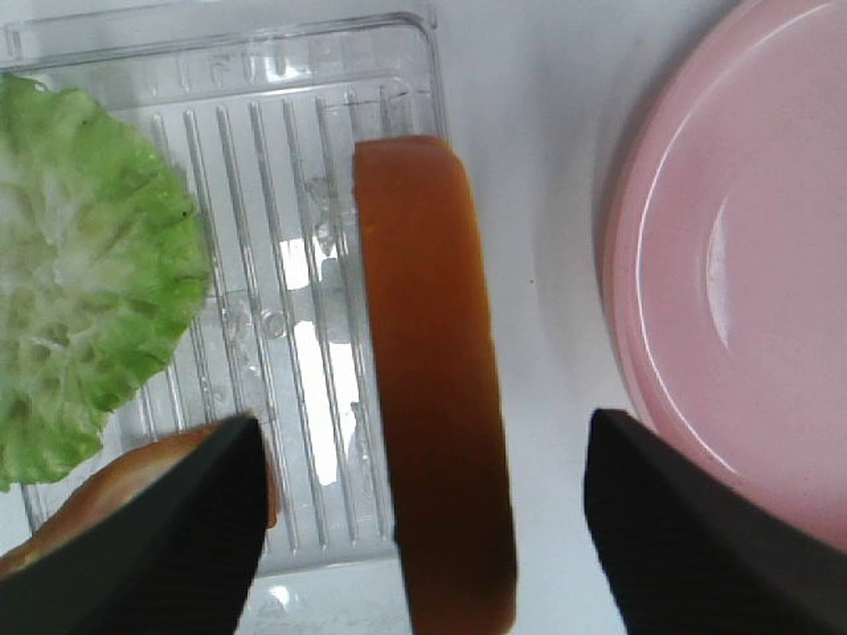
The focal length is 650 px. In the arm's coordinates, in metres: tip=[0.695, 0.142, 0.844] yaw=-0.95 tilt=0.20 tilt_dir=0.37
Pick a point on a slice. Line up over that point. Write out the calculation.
Slice: pixel (430, 323)
Where the gripper would land: (420, 460)
Error right in the image ≈ 0.000 m
Error up in the image ≈ 0.031 m
Image right, in the arm's axes = (cos(yaw), sin(yaw)) = (cos(-0.95), sin(-0.95)) = (0.582, -0.813)
Image up, in the arm's axes = (-sin(yaw), cos(yaw)) = (0.813, 0.582)
Move = error right × image right + error up × image up = 0.000 × (0.582, -0.813) + 0.031 × (0.813, 0.582) = (0.025, 0.018) m
Target = tip + move = (0.695, 0.142) + (0.025, 0.018) = (0.720, 0.160) m
Length of the move = √(0.025² + 0.018²) = 0.031 m
Lined up already (within 0.02 m)? 0.031 ≥ 0.02, so no
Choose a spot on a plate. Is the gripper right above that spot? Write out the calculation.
Plate: pixel (724, 267)
Where the gripper would land: (420, 460)
Error right in the image ≈ 0.115 m
Error up in the image ≈ 0.023 m
Image right, in the arm's axes = (cos(yaw), sin(yaw)) = (cos(-0.95), sin(-0.95)) = (0.582, -0.813)
Image up, in the arm's axes = (-sin(yaw), cos(yaw)) = (0.813, 0.582)
Move = error right × image right + error up × image up = 0.115 × (0.582, -0.813) + 0.023 × (0.813, 0.582) = (0.086, -0.080) m
Target = tip + move = (0.695, 0.142) + (0.086, -0.080) = (0.781, 0.062) m
Length of the move = √(0.086² + (-0.080)²) = 0.117 m
Lined up (within 0.02 m)? 0.117 ≥ 0.02, so no
